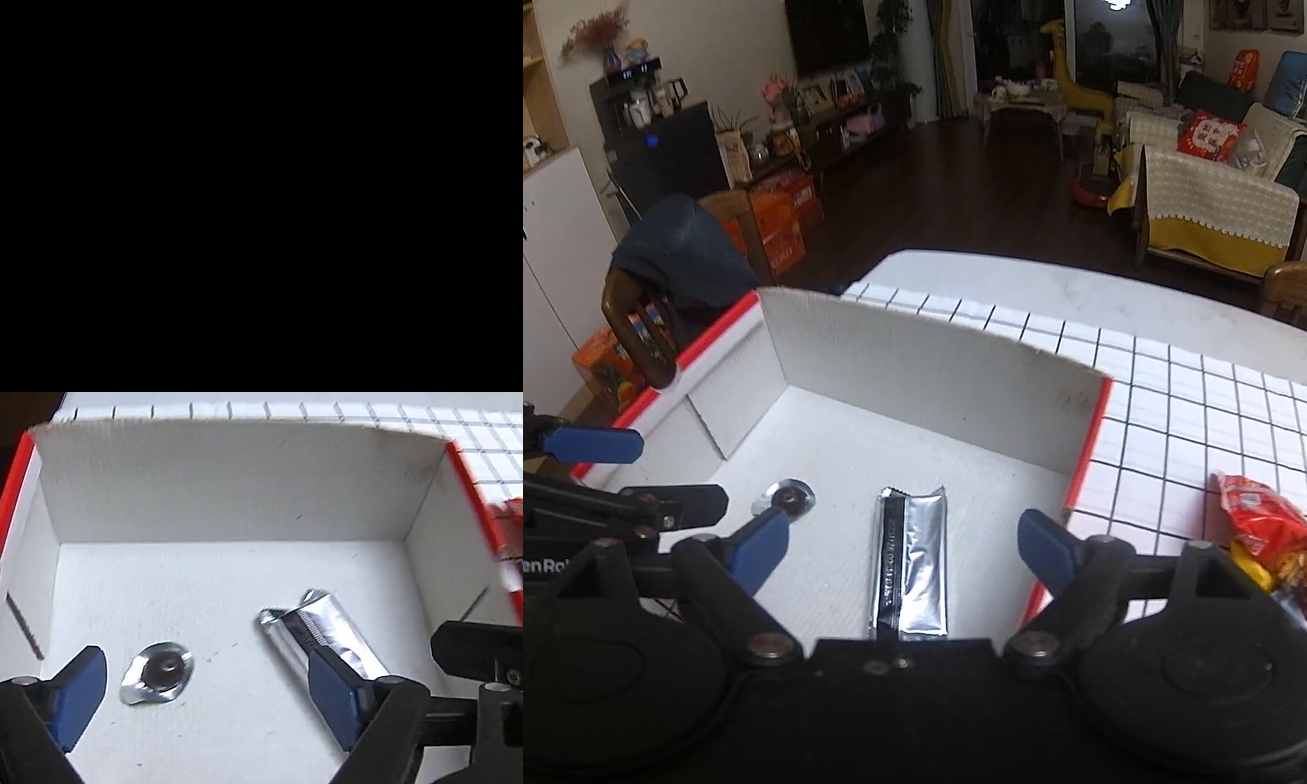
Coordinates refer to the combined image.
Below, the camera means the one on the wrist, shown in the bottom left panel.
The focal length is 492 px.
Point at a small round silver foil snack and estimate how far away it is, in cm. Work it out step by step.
Location: (162, 671)
Edges: (143, 704), (174, 642)
Apparent size = sqrt((174 - 143)^2 + (704 - 642)^2) = 69 px
Physical size ≈ 4.4 cm
Depth = focal length * physical size / apparent size = 492 * 4.4 / 69 = 31.4 cm
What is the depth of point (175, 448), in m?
0.305
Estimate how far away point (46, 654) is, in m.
0.304
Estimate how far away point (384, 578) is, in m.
0.352
